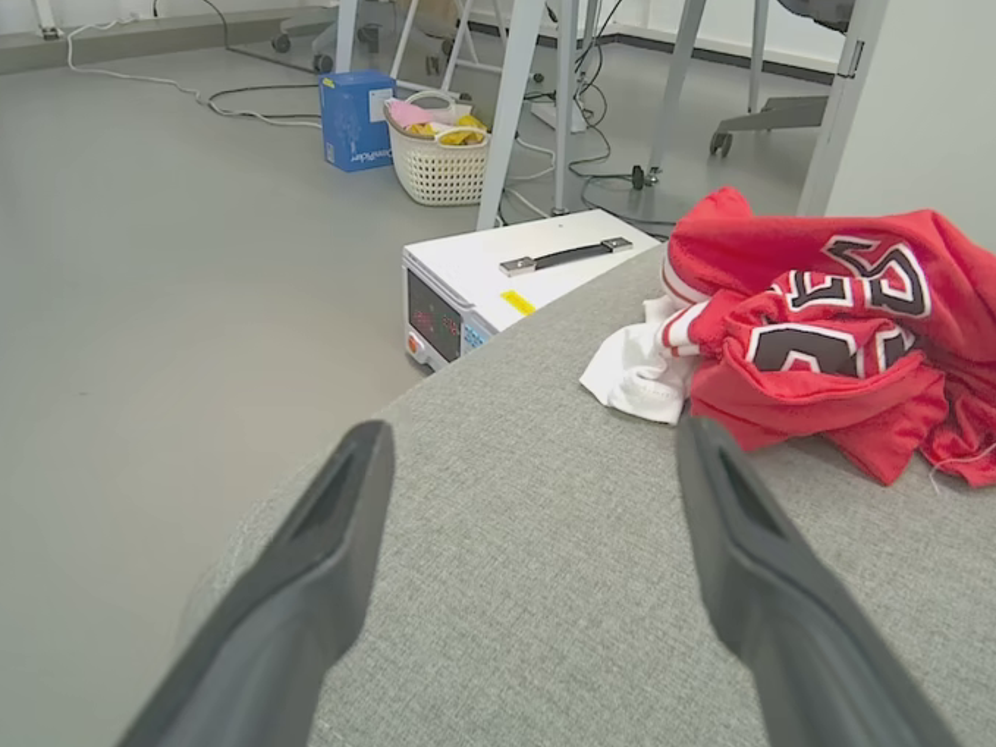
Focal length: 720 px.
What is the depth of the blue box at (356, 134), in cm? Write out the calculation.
Physical size ≈ 20.7 cm
Endpoints: (356, 71), (356, 170)
Size in the image = 170 − 71 = 99 px
Distance from the camera = focal length × physical size / size in the image = 720 × 20.7 / 99 = 150.5 cm
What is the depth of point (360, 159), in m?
1.598
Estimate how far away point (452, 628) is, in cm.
24.8
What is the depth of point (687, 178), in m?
1.725
